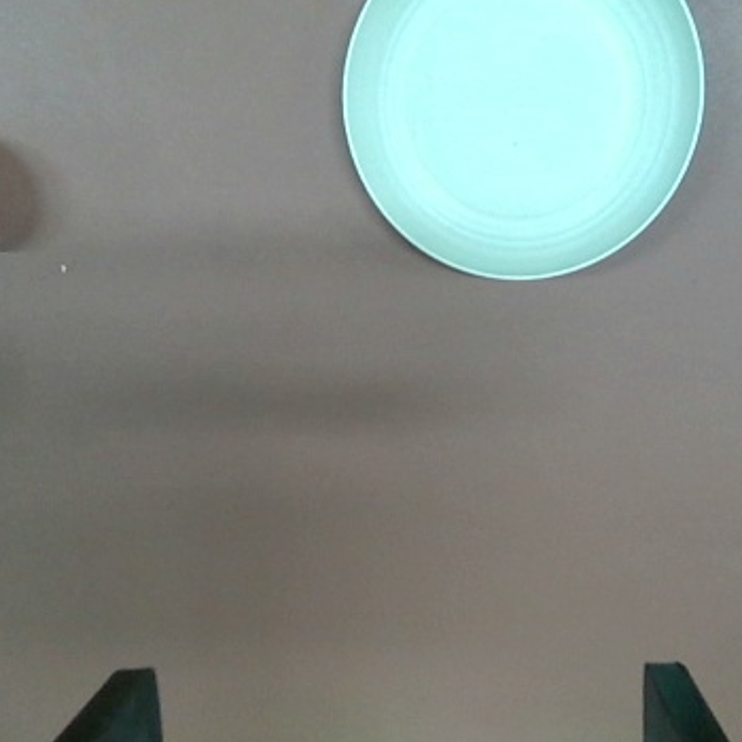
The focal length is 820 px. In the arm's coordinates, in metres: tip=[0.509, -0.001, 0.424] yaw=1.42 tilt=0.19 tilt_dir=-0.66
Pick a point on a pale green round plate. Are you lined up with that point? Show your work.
Pale green round plate: pixel (524, 81)
Going straight down, the gripper lands at: (491, 293)
Error right in the image ≈ 0.022 m
Error up in the image ≈ 0.139 m
Image right, in the arm's axes = (cos(yaw), sin(yaw)) = (cos(1.42), sin(1.42)) = (0.150, 0.989)
Image up, in the arm's axes = (-sin(yaw), cos(yaw)) = (-0.989, 0.150)
Move = error right × image right + error up × image up = 0.022 × (0.150, 0.989) + 0.139 × (-0.989, 0.150) = (-0.134, 0.043) m
Target = tip + move = (0.509, -0.001) + (-0.134, 0.043) = (0.375, 0.042) m
Distance to move = √((-0.134)² + 0.043²) = 0.141 m
Lined up (within 0.02 m)? 0.141 ≥ 0.02, so no
